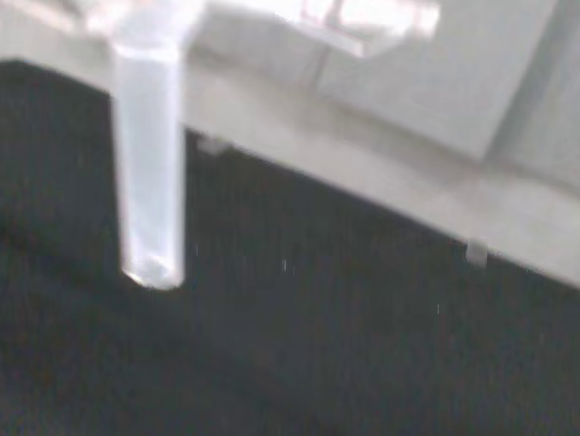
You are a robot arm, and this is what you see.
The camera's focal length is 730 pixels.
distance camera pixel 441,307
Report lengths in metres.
0.495
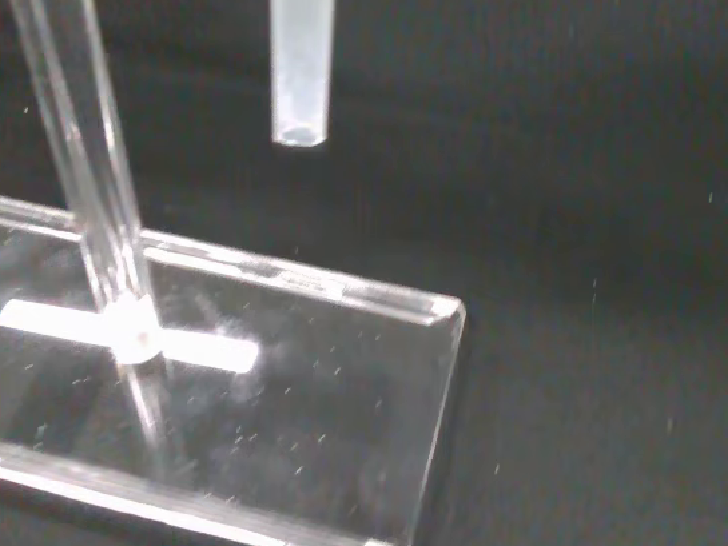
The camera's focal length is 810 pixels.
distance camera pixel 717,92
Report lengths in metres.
0.388
